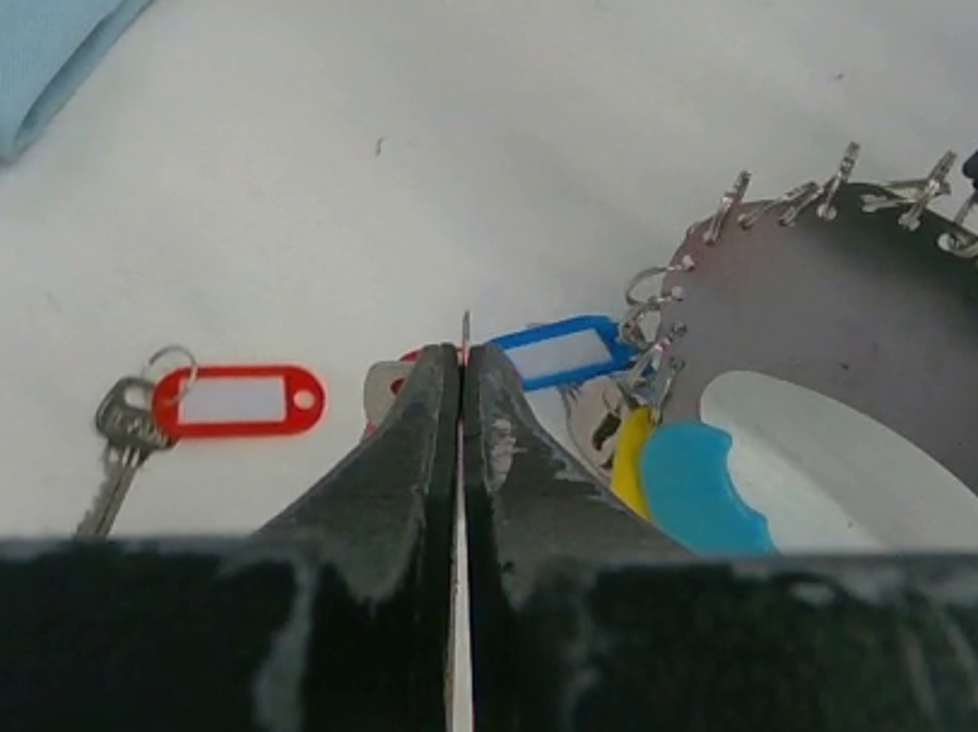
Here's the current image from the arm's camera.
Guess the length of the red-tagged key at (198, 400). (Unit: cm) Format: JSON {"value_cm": 4.8}
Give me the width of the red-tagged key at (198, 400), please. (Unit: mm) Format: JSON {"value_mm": 21}
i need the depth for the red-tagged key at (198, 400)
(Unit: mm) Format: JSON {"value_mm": 267}
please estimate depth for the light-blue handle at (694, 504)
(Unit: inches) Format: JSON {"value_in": 9.9}
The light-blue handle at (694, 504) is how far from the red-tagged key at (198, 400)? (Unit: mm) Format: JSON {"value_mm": 141}
